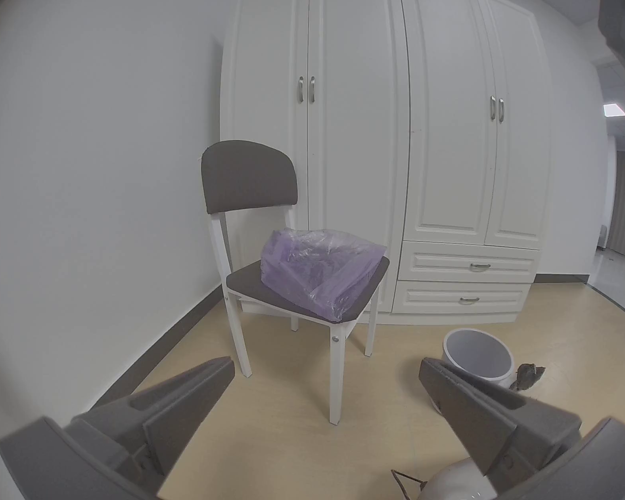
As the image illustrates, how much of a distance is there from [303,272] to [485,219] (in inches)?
33.18

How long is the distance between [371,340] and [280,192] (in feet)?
2.165

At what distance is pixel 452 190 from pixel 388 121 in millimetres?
378

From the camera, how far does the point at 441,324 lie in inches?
35.70

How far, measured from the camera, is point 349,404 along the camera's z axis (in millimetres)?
567

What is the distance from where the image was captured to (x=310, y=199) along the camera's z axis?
2.736ft

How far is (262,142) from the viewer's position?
79.3 cm

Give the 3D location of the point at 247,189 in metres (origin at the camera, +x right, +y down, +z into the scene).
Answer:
(-0.190, -0.177, 0.576)

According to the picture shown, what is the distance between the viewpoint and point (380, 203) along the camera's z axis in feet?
2.583

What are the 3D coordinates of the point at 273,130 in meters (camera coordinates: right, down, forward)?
(-0.163, -0.488, 0.770)

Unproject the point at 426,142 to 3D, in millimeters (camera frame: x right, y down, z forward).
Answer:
(437, -423, 679)

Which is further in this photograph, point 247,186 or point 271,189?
point 271,189

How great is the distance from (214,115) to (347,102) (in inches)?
32.79

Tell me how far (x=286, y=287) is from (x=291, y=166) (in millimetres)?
520

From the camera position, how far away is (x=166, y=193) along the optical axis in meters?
0.803

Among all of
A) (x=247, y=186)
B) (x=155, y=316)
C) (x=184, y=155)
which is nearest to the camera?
(x=247, y=186)

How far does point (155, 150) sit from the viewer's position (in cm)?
70.3

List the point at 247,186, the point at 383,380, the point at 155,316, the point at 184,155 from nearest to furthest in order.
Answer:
the point at 247,186 → the point at 383,380 → the point at 155,316 → the point at 184,155

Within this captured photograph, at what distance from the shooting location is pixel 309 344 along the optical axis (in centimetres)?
86.2

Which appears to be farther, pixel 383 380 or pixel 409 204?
pixel 409 204

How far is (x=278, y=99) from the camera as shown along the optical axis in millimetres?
725

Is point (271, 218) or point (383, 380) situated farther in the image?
point (271, 218)

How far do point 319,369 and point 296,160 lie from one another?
833mm
